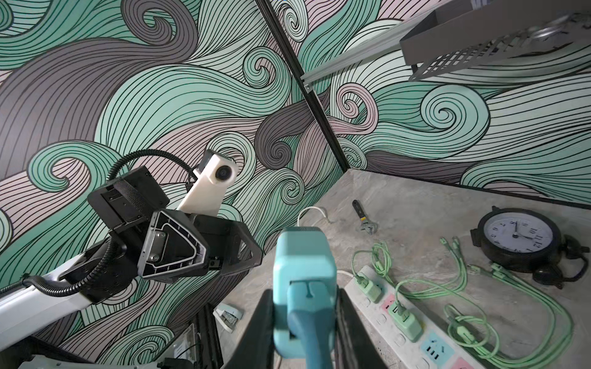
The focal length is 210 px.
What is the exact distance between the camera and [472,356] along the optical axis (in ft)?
0.970

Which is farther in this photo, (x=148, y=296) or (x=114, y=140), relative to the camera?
(x=148, y=296)

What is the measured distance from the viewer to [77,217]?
1.759 feet

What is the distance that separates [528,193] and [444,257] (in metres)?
0.236

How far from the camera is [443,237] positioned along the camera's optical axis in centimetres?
46.8

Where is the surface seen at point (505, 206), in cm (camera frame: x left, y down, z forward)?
(-43.3, 5.0, 44.7)

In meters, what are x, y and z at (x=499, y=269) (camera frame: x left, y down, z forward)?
(-0.345, 0.146, 0.368)

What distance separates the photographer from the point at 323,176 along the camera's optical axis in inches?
35.72

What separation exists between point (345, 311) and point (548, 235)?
473mm

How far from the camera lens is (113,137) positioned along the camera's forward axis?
0.548 metres

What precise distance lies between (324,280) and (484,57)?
32.5 cm

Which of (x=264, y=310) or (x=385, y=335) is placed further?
(x=385, y=335)

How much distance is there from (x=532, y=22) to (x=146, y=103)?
75.6 centimetres

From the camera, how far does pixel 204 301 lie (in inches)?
28.56

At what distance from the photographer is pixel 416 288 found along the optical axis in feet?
1.387

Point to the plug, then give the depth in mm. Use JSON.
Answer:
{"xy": [304, 271], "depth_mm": 82}

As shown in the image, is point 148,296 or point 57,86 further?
point 148,296

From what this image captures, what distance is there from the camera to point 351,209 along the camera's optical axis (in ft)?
2.286
